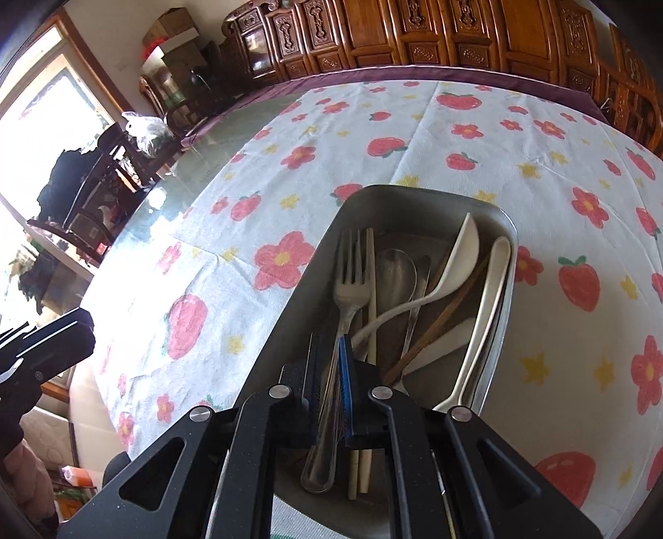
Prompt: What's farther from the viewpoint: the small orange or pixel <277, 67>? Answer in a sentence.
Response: I can't answer that: there isn't a small orange in the photo.

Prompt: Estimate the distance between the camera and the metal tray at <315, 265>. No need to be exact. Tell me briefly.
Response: Its depth is about 6in.

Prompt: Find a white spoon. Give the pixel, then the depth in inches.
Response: <460, 257>, 6in

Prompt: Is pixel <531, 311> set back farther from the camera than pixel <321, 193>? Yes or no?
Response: no

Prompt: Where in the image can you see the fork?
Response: <346, 290>

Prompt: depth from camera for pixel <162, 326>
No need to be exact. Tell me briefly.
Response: 10in or so.

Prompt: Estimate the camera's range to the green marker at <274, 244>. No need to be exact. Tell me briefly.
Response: I don't see any green marker in this image.

